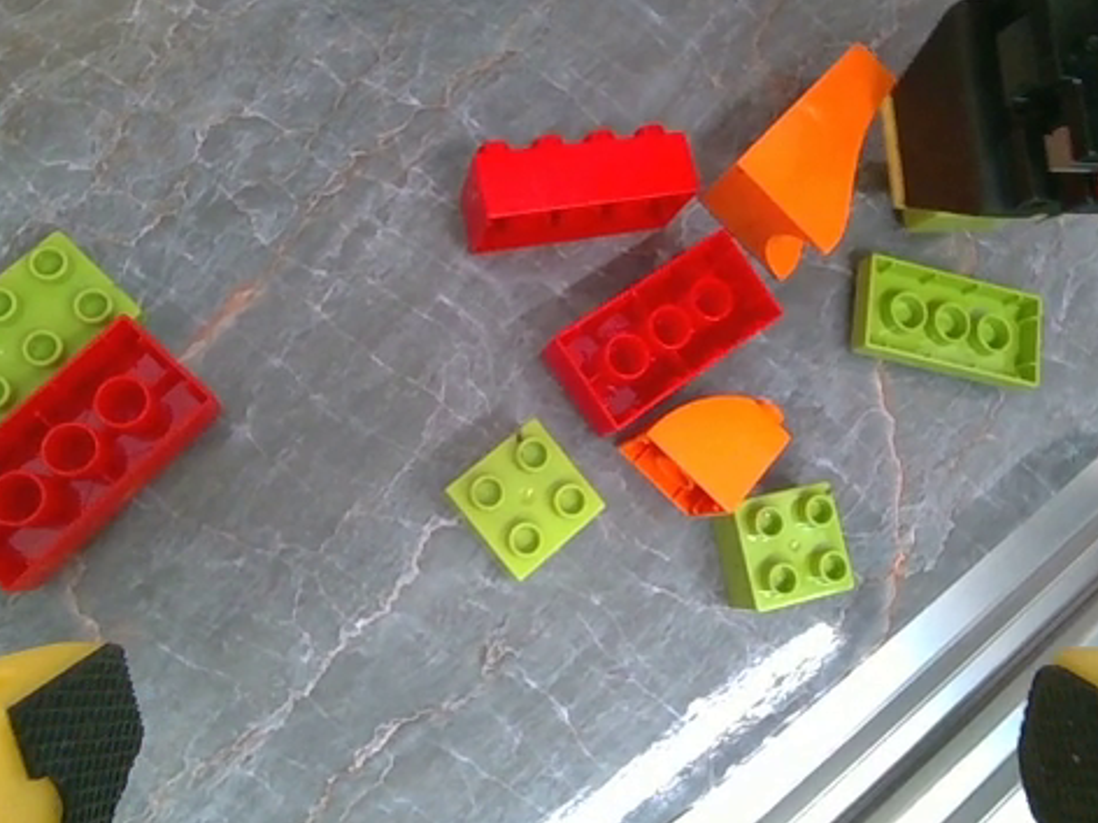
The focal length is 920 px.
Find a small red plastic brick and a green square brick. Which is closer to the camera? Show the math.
Small red plastic brick: pixel (38, 487), depth ≈ 21.9 cm
Green square brick: pixel (782, 552), depth ≈ 25.9 cm
Compare the depths: 21.9 < 25.9
Answer: small red plastic brick
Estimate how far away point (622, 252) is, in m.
0.288
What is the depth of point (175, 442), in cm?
22.8
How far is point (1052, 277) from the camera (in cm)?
32.5
